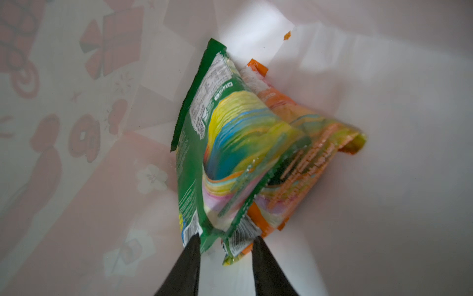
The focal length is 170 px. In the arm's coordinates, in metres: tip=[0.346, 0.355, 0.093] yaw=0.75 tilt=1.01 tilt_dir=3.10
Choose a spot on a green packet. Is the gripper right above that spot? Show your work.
Green packet: pixel (234, 142)
Going straight down, the gripper lands at: (257, 231)
Gap right in the picture ≈ 0.012 m, after correcting for the viewing angle (in raw pixels, the point is left of the landing spot)
Gap up in the picture ≈ 0.052 m
Picture right, in the arm's axes = (cos(yaw), sin(yaw)) = (cos(0.75), sin(0.75)) = (0.732, 0.682)
Picture up, in the arm's axes = (-sin(yaw), cos(yaw)) = (-0.682, 0.732)
Move = gap right × picture right + gap up × picture up = 0.012 × (0.732, 0.682) + 0.052 × (-0.682, 0.732) = (-0.027, 0.046) m
New position = tip + move = (0.346, 0.355) + (-0.027, 0.046) = (0.319, 0.401) m
Length of the move = √((-0.027)² + 0.046²) = 0.053 m
Lined up (within 0.02 m)? 0.053 ≥ 0.02, so no
